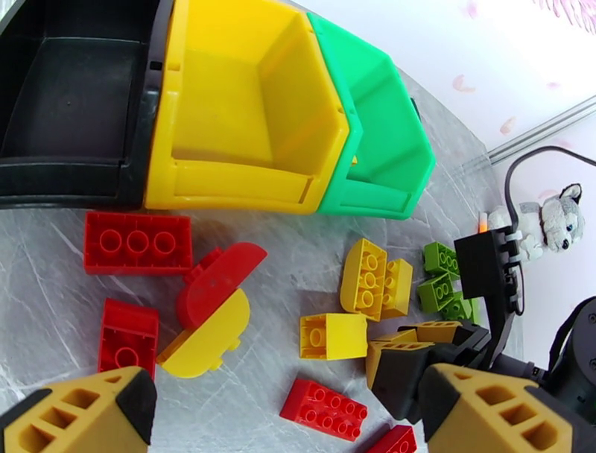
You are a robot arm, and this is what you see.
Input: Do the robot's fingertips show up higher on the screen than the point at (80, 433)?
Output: Yes.
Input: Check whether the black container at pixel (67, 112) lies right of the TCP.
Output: No.
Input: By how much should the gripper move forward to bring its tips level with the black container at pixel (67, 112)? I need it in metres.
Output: Approx. 0.127 meters.
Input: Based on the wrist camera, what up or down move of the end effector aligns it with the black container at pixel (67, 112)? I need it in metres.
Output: Up by 0.085 meters.
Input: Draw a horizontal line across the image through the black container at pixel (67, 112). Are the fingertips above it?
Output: No.
